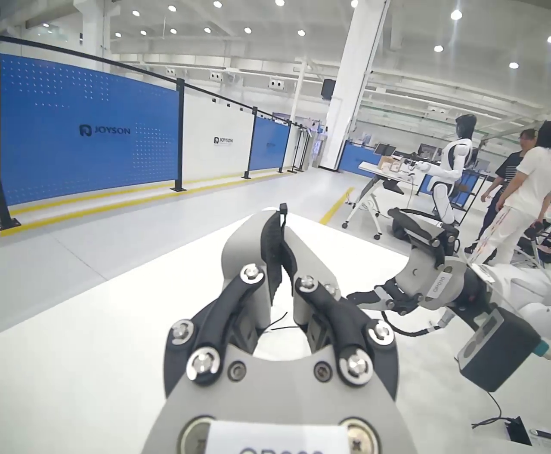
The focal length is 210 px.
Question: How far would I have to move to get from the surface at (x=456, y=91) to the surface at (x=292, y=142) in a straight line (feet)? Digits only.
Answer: 12.5

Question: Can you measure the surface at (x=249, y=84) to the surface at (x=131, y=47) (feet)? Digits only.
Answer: 9.1

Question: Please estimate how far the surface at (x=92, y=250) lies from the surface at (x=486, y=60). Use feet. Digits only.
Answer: 21.5

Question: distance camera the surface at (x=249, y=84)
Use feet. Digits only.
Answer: 17.1

